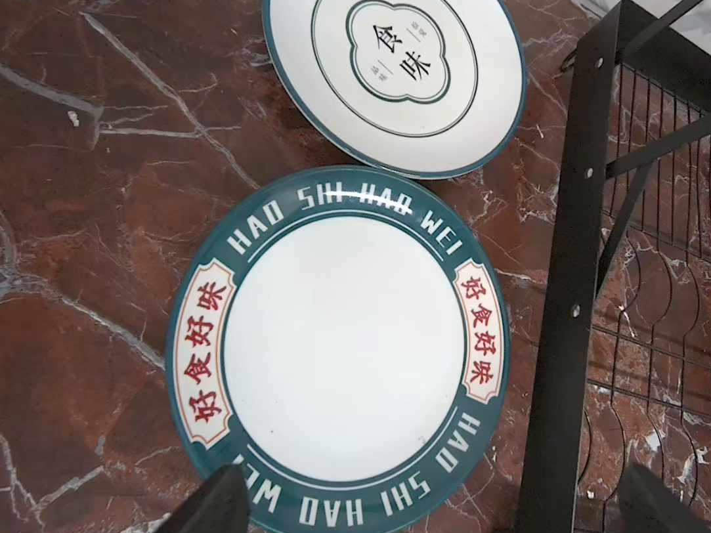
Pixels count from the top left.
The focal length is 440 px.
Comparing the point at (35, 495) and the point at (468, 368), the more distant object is the point at (468, 368).
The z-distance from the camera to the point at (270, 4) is 29 cm.
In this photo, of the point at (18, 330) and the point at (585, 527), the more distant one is the point at (585, 527).
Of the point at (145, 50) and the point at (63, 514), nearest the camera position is the point at (63, 514).
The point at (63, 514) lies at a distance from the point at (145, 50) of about 24 cm.
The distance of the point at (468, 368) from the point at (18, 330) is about 24 cm.
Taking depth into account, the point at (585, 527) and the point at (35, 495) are 32 cm apart.
